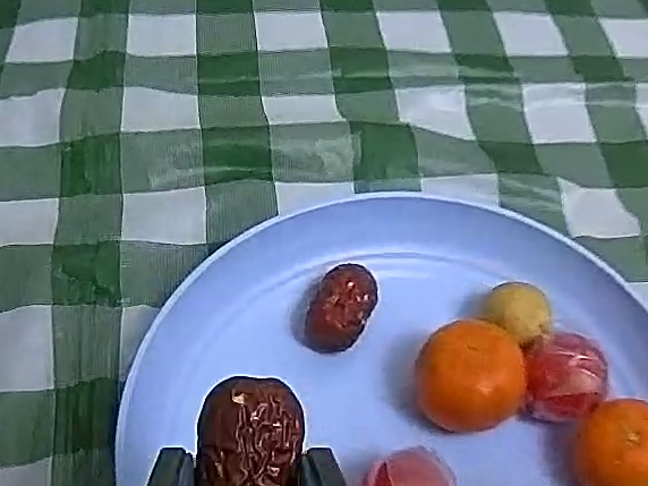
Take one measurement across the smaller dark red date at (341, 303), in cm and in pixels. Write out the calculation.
Physical size ≈ 3.3 cm
Edge pixels: (317, 349), (362, 265)
Size in the image = √((362 − 317)² + (349 − 265)²) = 95 px
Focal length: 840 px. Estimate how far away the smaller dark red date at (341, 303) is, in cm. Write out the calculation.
Distance = focal length × physical size / size in the image = 840 × 3.3 / 95 = 29.2 cm
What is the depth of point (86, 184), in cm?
33.1
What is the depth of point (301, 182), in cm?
33.5
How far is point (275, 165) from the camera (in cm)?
34.0
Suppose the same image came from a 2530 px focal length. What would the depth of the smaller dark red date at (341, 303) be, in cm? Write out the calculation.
Distance = focal length × physical size / size in the image = 2530 × 3.3 / 95 = 87.9 cm
